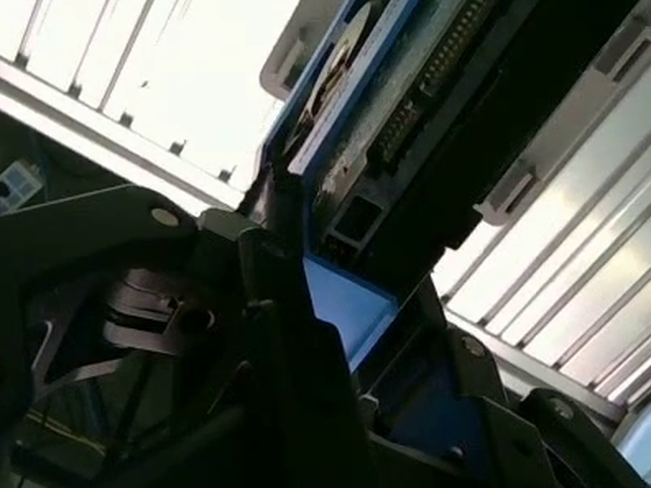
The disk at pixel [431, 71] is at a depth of 12 cm.
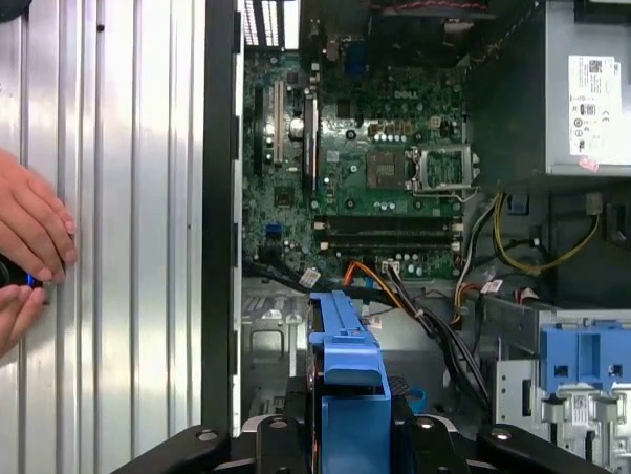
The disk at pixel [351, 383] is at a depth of 13 cm.
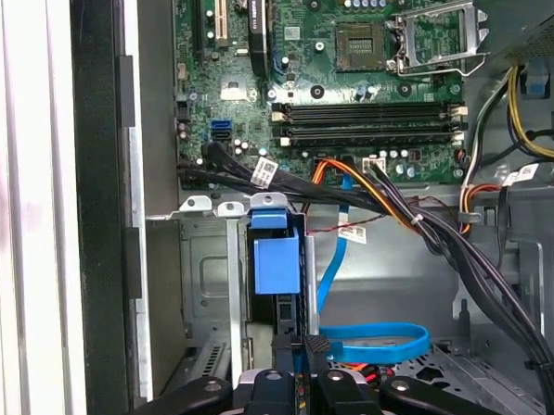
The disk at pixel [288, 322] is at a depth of 18 cm.
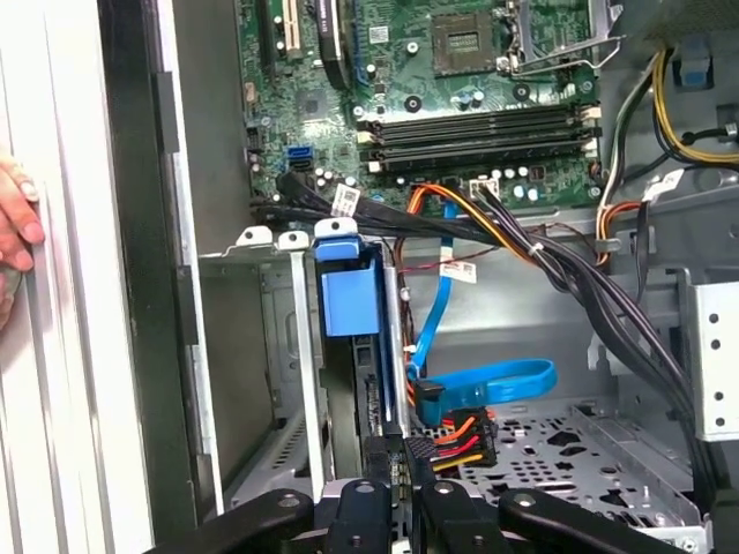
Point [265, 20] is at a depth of 32 cm.
